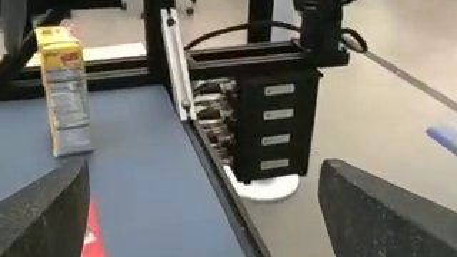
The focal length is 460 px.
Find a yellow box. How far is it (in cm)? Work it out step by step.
Pixel: (60, 46)
Edge pixels: (57, 26), (73, 152)
Size in pixels = sqrt((73 - 57)^2 + (152 - 26)^2) = 127 px
Physical size: about 12.9 cm
Depth = focal length * physical size / size in pixels = 460 * 12.9 / 127 = 46.7 cm
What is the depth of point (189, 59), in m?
0.66
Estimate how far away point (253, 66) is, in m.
0.65
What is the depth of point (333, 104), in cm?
227.5
